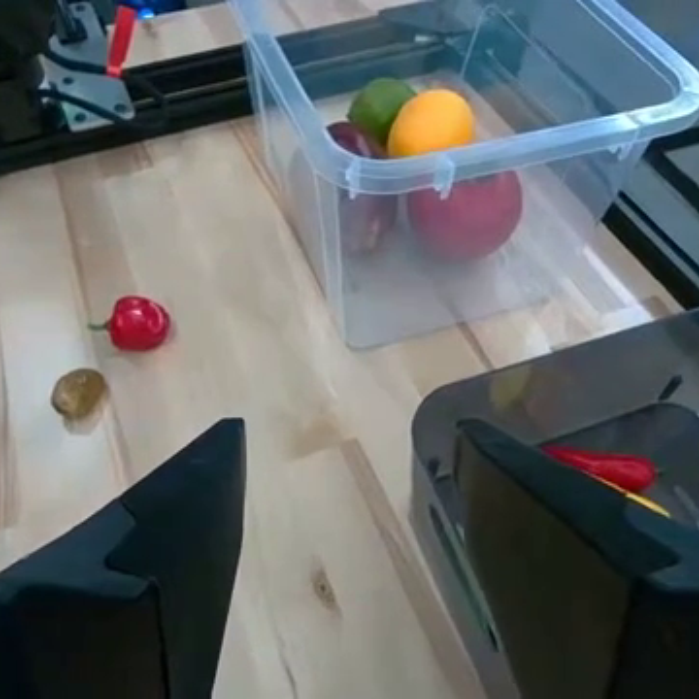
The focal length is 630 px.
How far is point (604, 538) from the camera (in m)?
0.066
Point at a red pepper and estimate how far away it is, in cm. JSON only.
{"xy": [138, 327], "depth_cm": 36.6}
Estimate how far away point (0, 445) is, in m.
0.343
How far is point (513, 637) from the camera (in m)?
0.086
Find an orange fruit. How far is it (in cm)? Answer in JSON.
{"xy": [432, 127], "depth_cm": 41.8}
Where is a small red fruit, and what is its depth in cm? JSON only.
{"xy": [466, 224], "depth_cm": 30.4}
